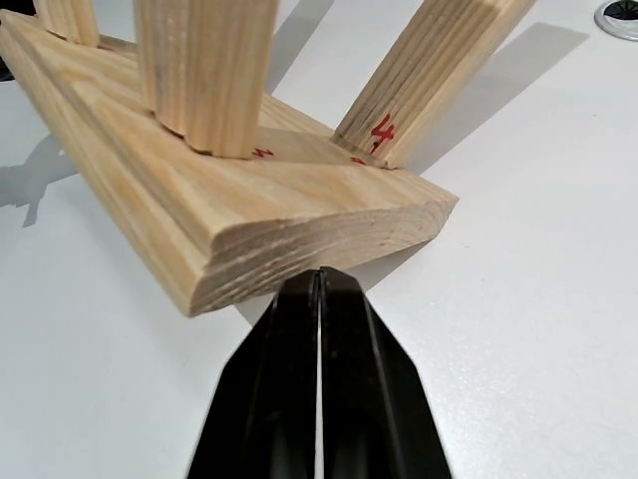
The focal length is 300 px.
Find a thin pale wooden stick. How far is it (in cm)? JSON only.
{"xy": [451, 37], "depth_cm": 13.8}
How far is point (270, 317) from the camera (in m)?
0.071
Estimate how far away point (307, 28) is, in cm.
29.4
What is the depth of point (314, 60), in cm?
26.9
